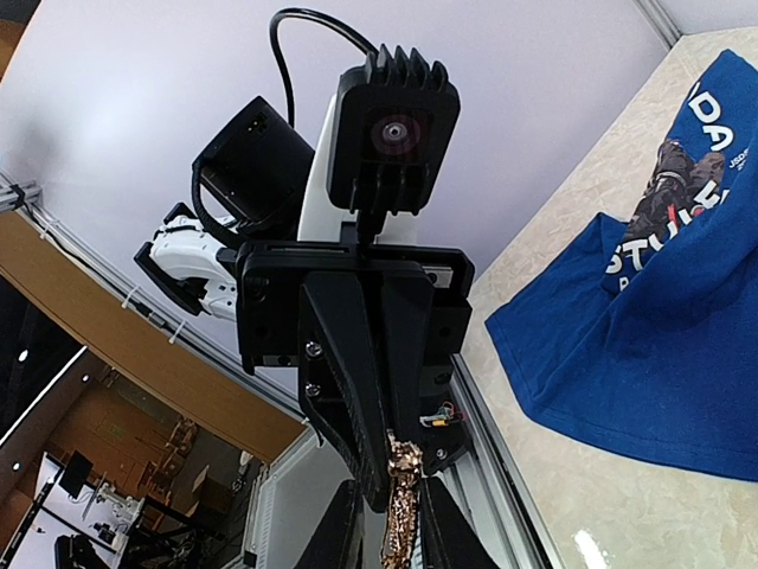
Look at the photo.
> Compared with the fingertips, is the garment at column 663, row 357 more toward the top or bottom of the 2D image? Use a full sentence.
The garment at column 663, row 357 is nearer the top of the 2D image than the fingertips.
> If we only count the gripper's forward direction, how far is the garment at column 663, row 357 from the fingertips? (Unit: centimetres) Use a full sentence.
The gripper's remaining advance to be level with the garment at column 663, row 357 is 16.2cm.
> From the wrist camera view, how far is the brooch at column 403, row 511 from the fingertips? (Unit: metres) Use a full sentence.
The brooch at column 403, row 511 sits 0.007m from the gripper's fingertips.
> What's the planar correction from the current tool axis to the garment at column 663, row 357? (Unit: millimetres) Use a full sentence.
Aligning the claw with the garment at column 663, row 357 in the gripper frame takes 234mm right and 83mm down.
